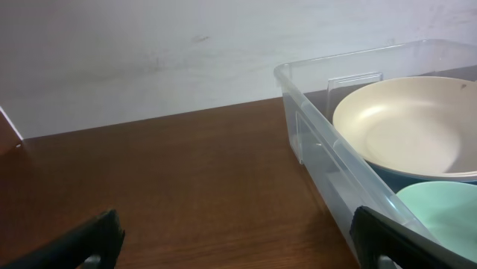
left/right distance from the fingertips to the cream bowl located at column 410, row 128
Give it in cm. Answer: That's 26.8cm to the right.
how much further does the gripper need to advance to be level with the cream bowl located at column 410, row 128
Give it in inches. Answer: About 10.7in, forward only.
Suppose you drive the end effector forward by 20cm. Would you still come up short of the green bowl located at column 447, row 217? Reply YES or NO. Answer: NO.
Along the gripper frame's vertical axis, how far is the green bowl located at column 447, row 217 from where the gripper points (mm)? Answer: It's 101mm down.
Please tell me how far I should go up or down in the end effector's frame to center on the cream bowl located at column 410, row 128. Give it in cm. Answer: Move the gripper 8.3cm down.
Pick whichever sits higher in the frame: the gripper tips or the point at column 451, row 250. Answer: In the frame, the gripper tips appear higher than the point at column 451, row 250.
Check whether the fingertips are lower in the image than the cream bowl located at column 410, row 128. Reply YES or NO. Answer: YES.
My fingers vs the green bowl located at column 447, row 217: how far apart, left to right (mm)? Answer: 203mm to the right, roughly.
